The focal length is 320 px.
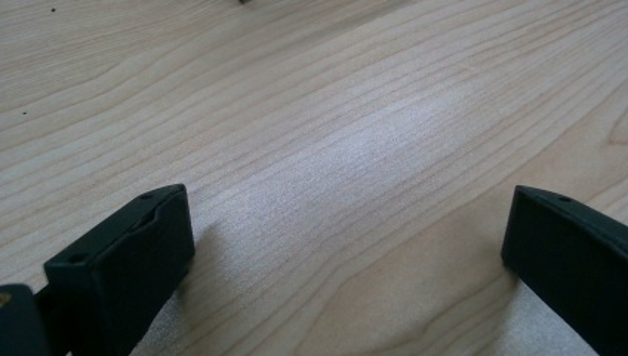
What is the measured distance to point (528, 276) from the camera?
0.258 ft

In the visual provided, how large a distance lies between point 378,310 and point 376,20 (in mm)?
120

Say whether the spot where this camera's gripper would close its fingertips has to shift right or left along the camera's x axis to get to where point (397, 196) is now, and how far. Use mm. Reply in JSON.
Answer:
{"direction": "right", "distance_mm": 18}

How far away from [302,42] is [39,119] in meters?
0.105

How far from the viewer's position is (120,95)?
123 mm

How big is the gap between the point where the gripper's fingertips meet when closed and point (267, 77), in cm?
5.7

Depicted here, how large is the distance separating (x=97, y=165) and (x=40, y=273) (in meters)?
0.037

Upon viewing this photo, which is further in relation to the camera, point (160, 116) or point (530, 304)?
point (160, 116)

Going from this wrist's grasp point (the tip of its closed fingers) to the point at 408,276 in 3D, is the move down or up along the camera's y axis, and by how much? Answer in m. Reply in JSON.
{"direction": "down", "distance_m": 0.021}

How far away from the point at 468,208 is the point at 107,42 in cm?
15.7

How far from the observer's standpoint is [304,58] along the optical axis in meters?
0.132

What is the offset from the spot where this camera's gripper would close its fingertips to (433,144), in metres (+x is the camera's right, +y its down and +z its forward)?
(0.033, -0.019, 0.000)

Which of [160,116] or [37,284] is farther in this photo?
[160,116]

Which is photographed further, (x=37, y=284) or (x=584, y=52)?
(x=584, y=52)

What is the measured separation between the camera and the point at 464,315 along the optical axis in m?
0.089

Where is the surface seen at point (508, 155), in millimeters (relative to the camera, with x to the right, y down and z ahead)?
(68, -8, 112)

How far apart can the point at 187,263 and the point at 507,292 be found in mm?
92

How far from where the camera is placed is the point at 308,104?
12.1cm

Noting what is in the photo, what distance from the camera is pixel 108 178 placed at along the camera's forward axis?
0.108m

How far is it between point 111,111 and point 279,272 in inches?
3.46

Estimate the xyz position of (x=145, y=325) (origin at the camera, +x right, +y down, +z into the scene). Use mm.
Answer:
(-35, 31, 67)

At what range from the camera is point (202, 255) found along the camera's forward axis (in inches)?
3.80

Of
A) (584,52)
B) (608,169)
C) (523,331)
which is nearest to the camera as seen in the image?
(523,331)

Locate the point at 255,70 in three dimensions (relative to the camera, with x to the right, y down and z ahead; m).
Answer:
(-0.024, -0.043, 0.129)

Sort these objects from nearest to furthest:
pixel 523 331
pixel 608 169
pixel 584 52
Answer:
pixel 523 331 < pixel 608 169 < pixel 584 52

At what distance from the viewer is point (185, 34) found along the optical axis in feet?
0.452

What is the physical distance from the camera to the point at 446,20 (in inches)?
5.62
